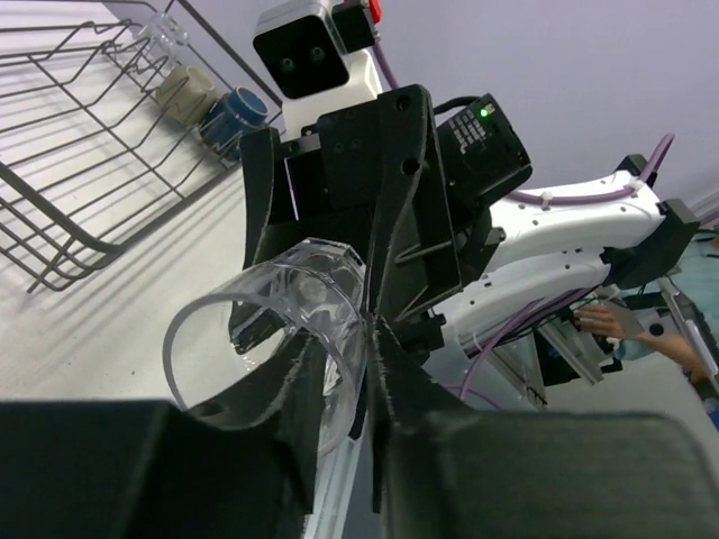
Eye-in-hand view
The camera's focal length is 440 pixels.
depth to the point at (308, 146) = 24.0 cm
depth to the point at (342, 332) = 13.9 cm
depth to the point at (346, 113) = 22.3 cm
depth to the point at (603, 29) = 58.5 cm
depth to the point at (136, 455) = 3.1 cm
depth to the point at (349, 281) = 16.7 cm
